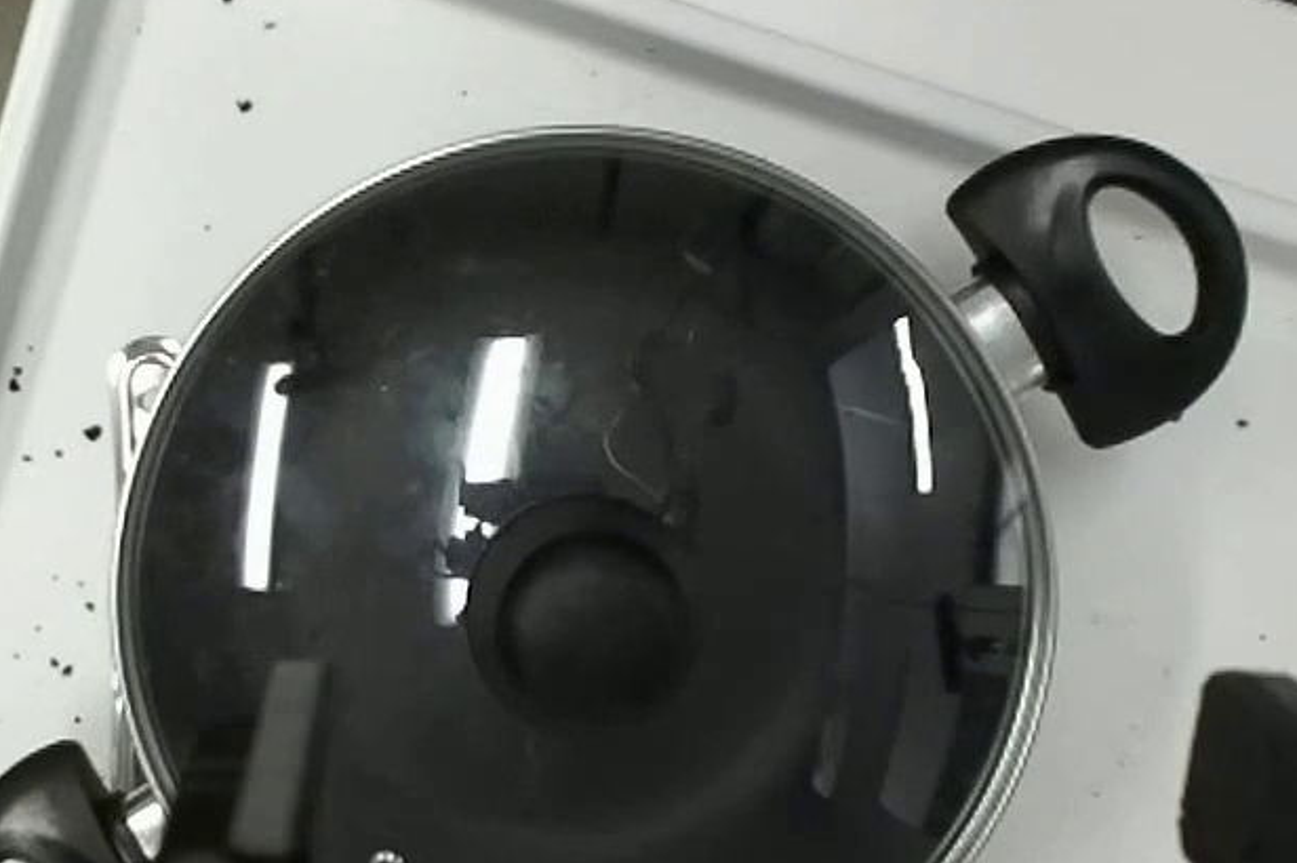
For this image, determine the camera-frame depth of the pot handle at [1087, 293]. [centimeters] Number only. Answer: 40.0
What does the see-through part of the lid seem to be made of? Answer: Clear glass
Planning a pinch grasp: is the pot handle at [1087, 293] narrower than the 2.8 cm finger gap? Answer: No.
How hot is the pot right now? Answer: The photo can't show how hot the pot is.
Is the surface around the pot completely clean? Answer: No, it has dark specks on it.
